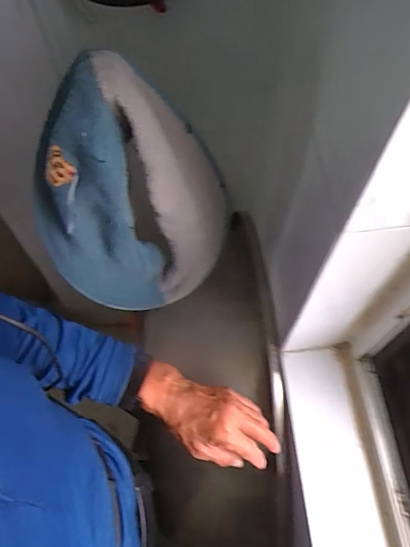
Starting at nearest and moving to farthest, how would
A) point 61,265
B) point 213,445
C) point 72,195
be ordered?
1. point 72,195
2. point 213,445
3. point 61,265

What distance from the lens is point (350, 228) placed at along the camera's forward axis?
1.108ft

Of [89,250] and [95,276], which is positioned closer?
[89,250]

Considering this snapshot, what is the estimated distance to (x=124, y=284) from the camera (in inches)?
23.37

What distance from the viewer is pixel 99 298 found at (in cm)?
61.5

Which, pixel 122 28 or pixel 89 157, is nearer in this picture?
pixel 89 157

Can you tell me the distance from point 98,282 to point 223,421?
0.817 ft

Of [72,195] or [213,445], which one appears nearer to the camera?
[72,195]

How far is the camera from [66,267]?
558 mm

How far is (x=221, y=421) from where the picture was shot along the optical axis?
491 mm

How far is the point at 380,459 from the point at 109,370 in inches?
14.00

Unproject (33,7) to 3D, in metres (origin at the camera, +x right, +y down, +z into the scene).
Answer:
(-0.245, -0.381, 0.602)

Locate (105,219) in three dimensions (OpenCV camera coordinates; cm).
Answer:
(-10.9, -5.9, 45.8)

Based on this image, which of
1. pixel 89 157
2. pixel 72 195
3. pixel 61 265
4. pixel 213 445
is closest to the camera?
pixel 89 157

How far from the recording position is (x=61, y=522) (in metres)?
0.290

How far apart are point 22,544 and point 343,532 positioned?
40.9cm

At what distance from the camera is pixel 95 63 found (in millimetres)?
348

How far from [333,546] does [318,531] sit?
2.2 centimetres

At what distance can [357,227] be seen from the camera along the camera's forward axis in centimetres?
33.8

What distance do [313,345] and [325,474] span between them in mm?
168

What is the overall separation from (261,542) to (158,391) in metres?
0.427

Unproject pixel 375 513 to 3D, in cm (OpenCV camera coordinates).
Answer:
(20.7, 29.1, 51.0)

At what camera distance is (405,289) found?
0.421m
